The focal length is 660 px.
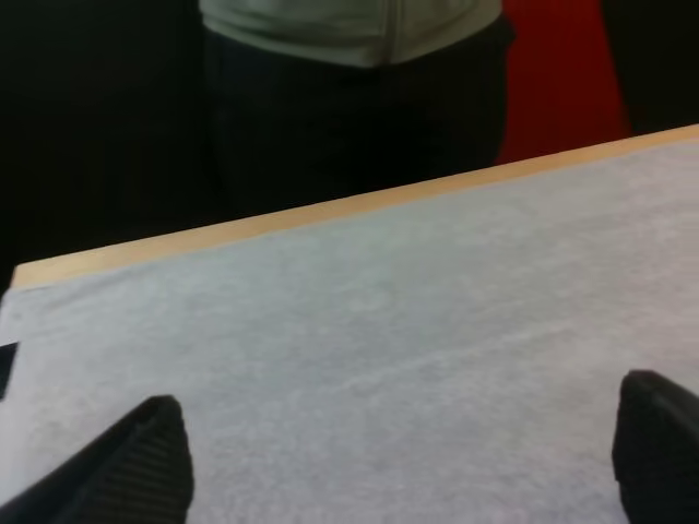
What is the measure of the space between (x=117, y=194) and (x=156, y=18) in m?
0.27

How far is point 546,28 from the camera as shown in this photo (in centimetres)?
100.9

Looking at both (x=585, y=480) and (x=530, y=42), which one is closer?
(x=585, y=480)

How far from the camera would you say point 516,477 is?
1.444ft

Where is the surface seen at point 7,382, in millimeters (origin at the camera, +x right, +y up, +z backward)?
(-303, -93, -570)

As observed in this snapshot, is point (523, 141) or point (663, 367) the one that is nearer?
point (663, 367)

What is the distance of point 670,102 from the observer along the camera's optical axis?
1.07 meters

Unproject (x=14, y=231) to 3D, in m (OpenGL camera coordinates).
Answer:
(-0.540, 0.065, -1.037)

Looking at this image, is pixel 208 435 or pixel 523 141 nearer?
pixel 208 435

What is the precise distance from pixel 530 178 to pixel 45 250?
752 millimetres

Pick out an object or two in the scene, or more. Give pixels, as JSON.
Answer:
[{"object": "person", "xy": [350, 109]}]

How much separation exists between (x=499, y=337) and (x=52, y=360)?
15.09 inches

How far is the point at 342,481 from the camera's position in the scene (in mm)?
446

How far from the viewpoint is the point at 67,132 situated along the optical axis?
0.96 metres

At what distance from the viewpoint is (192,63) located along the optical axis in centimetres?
90.4

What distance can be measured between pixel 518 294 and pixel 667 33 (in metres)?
0.67

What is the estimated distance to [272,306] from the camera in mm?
596

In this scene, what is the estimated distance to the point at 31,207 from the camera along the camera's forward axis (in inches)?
40.05
